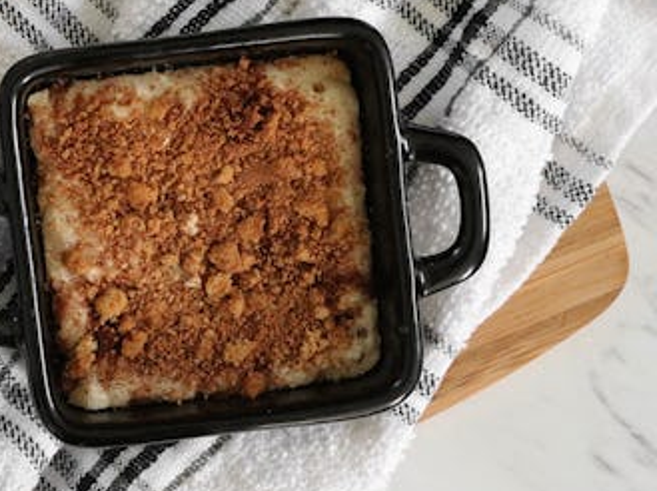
Can I get the width of the golden baked crust (m)? A rough figure will do. Tell me briefly.
Answer: I'd say 0.09 m.
